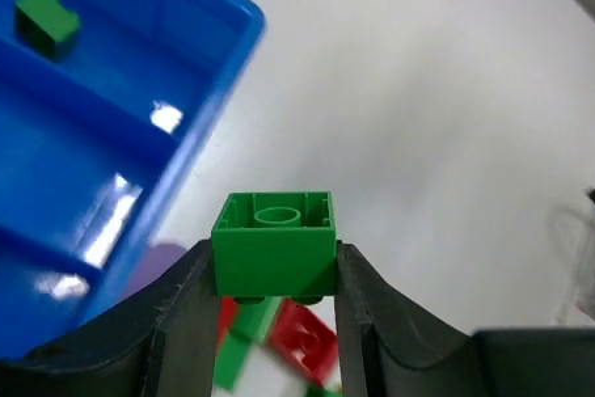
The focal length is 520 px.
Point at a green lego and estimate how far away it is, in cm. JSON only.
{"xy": [274, 240], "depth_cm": 13.4}
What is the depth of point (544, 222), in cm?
48.9
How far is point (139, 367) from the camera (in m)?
0.07
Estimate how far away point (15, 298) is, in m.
0.28
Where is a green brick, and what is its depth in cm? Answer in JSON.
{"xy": [233, 353], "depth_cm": 30.3}
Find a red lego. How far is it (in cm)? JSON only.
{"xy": [303, 340], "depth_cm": 33.6}
